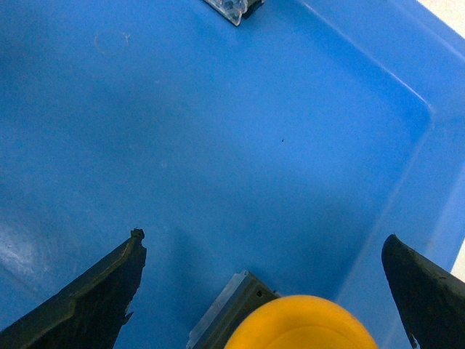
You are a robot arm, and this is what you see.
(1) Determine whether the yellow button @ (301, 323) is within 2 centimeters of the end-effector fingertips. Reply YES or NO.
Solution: NO
